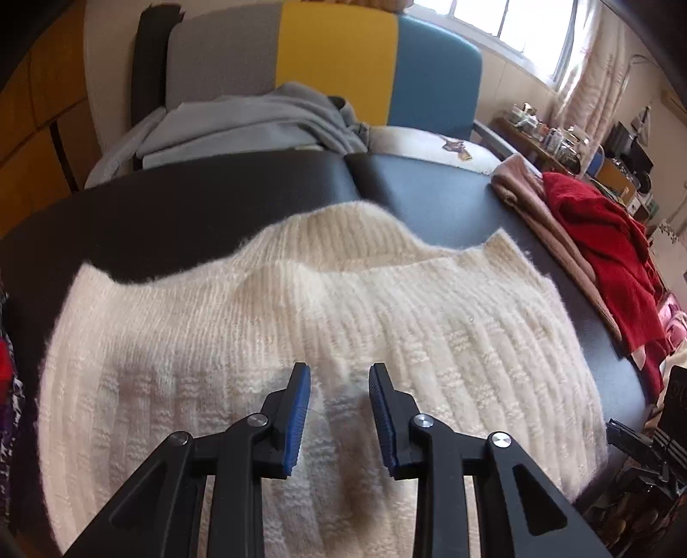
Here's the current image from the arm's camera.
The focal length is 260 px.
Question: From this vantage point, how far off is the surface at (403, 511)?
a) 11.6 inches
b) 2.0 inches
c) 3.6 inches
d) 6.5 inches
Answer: c)

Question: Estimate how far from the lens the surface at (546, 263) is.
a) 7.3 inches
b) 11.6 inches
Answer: b)

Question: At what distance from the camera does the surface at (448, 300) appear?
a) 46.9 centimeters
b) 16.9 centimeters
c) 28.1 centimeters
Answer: b)

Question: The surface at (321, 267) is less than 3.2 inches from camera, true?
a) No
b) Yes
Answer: a)

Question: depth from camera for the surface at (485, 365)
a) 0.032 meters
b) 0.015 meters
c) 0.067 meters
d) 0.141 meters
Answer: d)

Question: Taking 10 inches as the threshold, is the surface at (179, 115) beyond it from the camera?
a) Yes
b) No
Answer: a)

